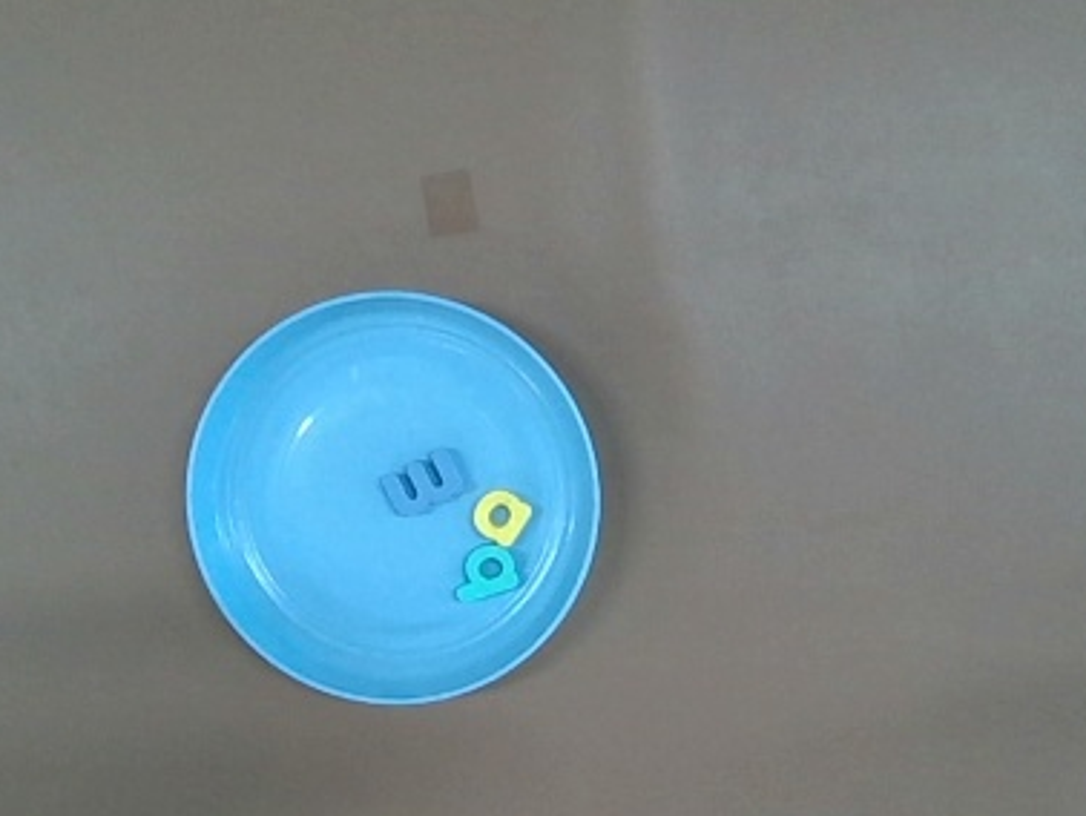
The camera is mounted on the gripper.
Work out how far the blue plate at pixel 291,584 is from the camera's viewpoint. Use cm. Approx. 55.6 centimetres
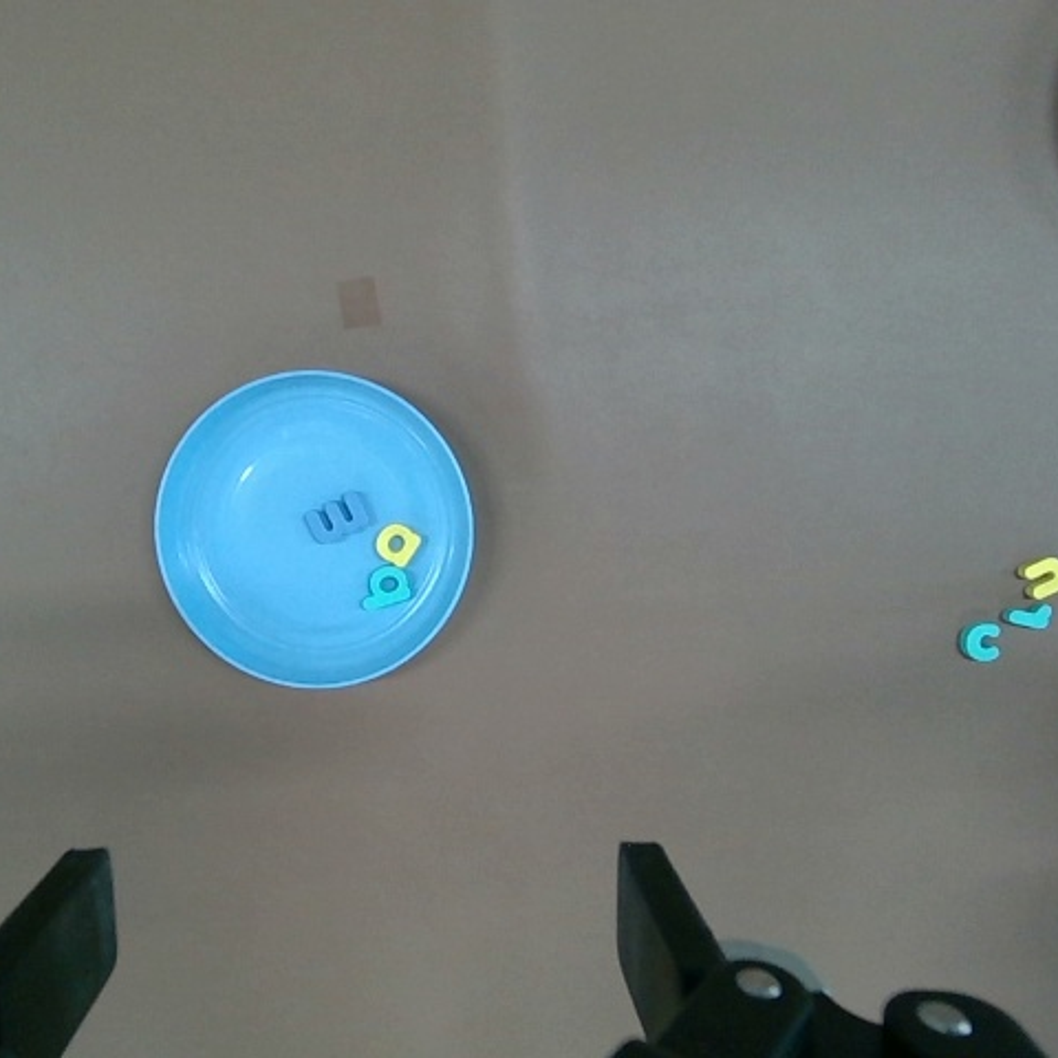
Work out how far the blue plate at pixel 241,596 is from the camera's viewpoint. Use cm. Approx. 55.5 centimetres
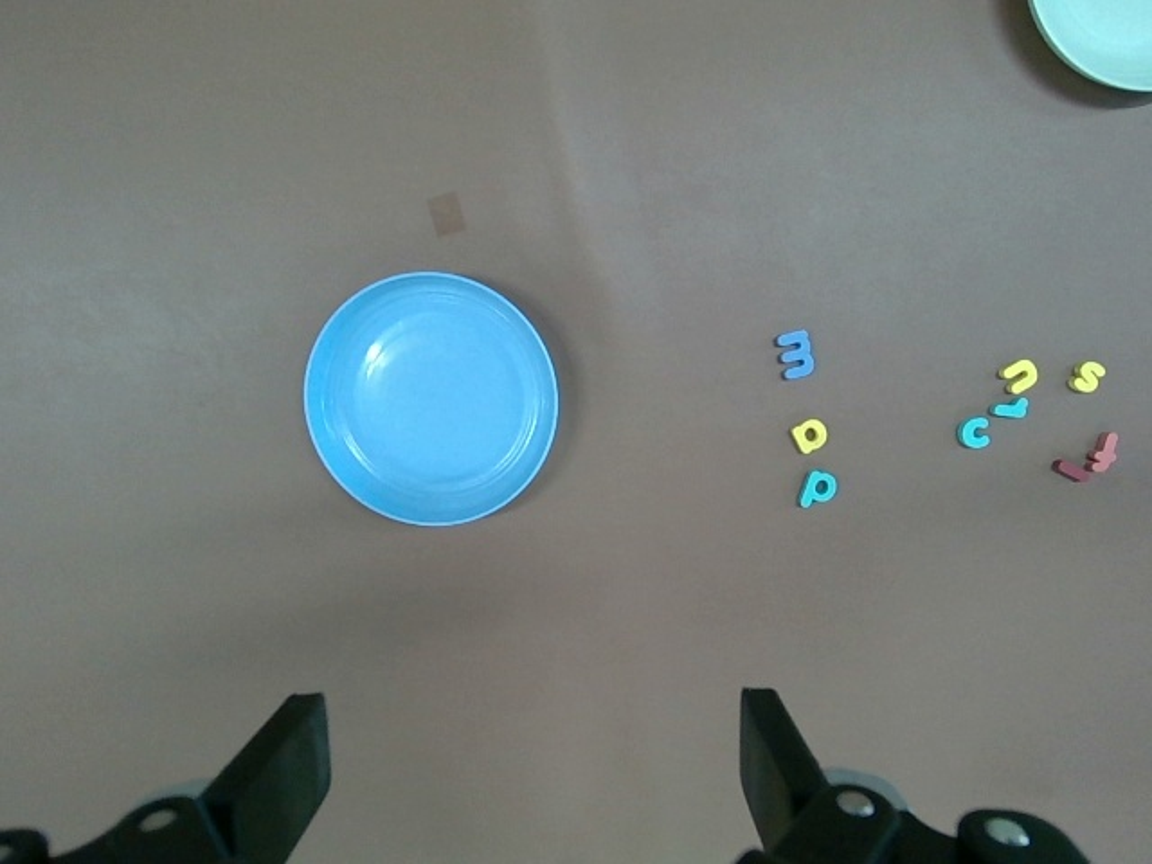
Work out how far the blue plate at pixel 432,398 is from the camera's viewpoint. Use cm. Approx. 56.2 centimetres
